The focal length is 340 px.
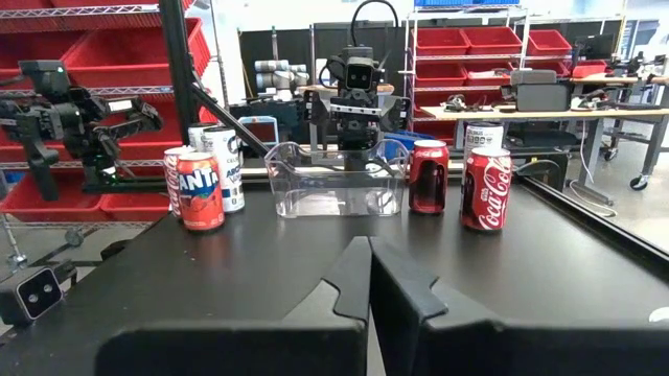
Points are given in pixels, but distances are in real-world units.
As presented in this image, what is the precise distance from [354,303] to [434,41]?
389.8 cm

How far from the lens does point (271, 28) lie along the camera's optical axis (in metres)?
4.29

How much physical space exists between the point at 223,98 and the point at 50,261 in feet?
5.20

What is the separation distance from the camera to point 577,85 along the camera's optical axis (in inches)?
119.46

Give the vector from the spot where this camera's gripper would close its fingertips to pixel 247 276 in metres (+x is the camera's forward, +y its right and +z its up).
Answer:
(0.323, -0.123, -0.093)

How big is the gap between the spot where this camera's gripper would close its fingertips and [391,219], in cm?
48.9

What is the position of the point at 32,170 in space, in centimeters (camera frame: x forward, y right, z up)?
(59.6, -53.8, 3.2)

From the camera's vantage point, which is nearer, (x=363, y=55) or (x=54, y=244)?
(x=363, y=55)

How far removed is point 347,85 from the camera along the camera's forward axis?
586mm

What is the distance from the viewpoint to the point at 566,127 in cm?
293.9

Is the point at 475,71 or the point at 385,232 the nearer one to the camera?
the point at 385,232

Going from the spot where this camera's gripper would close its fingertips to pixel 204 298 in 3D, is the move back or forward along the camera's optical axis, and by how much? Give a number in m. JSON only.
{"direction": "forward", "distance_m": 0.281}

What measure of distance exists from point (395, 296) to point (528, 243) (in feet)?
1.66

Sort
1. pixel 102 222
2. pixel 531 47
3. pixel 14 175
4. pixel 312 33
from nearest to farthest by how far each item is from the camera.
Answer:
1. pixel 102 222
2. pixel 14 175
3. pixel 531 47
4. pixel 312 33

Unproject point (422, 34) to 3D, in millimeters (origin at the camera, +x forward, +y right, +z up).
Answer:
(3483, 903, 1593)

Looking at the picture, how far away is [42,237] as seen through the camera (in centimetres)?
256.5

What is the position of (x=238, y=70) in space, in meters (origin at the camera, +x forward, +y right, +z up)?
(3.773, -1.080, 1.326)

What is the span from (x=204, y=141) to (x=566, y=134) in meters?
3.17

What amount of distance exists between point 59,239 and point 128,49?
5.709 ft

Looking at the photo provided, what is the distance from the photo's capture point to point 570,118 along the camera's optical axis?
2367mm

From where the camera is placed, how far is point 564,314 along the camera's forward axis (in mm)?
348

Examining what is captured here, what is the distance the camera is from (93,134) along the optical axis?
0.74 meters

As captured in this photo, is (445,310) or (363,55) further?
(363,55)

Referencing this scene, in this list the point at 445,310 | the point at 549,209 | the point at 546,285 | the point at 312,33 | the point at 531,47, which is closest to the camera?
the point at 445,310

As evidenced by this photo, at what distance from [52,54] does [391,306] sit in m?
2.20

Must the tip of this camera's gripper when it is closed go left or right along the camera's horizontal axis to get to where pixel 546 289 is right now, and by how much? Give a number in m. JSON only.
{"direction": "right", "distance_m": 0.234}

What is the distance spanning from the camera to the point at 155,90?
1593mm
